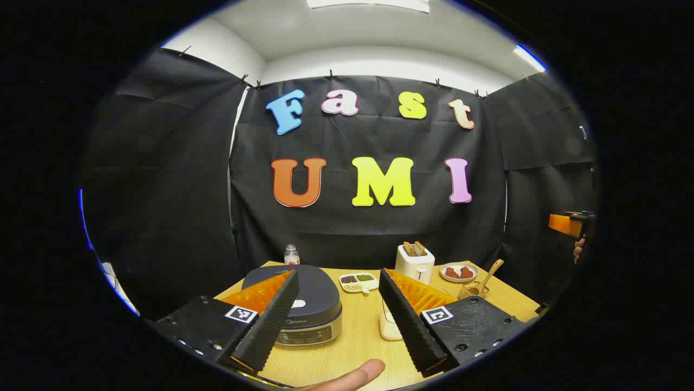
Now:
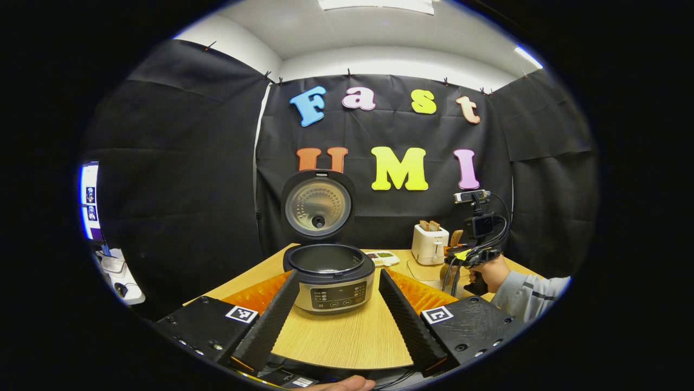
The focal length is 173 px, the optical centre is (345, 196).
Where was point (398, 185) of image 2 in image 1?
[381, 201]
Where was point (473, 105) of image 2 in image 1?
[466, 109]
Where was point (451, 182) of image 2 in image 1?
[441, 196]
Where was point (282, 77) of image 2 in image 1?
[260, 80]
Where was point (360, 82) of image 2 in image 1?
[343, 85]
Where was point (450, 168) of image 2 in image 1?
[440, 180]
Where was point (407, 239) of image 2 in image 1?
[391, 260]
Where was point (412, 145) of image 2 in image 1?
[398, 154]
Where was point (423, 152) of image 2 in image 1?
[410, 162]
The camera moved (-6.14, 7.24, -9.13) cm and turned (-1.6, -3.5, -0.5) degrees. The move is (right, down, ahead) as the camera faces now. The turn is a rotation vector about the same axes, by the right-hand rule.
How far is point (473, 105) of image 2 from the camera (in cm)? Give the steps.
In image 1: (466, 109)
Lens distortion: too large to triangulate
Estimated depth: about 82.9 cm
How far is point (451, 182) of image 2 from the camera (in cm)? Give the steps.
In image 1: (441, 196)
Lens distortion: too large to triangulate
Estimated depth: about 88.8 cm
